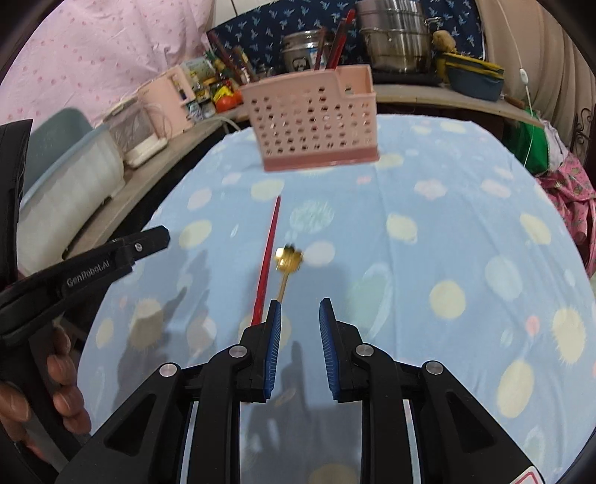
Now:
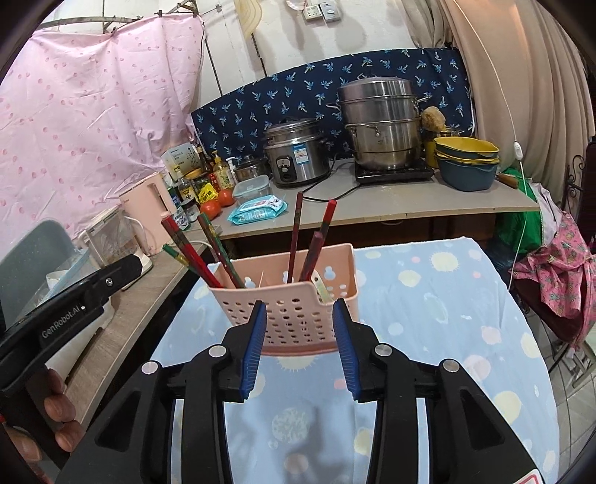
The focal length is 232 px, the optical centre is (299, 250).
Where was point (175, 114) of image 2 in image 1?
[191, 32]
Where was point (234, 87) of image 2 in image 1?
[250, 8]
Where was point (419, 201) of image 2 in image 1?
[428, 94]
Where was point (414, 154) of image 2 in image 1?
[424, 63]
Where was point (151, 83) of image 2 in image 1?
[168, 6]
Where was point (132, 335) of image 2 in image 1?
[143, 185]
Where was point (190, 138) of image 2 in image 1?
[204, 54]
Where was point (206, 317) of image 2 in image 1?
[223, 160]
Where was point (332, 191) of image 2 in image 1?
hidden
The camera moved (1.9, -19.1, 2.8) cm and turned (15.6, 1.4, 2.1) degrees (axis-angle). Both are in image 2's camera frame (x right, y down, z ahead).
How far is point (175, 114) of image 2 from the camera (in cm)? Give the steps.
Match in image 1: (191, 32)
Lens distortion: too large to triangulate
Depth by eye ≈ 90.1 cm
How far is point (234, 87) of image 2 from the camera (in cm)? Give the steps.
Match in image 1: (250, 8)
Lens distortion: too large to triangulate
Depth by eye ≈ 101.0 cm
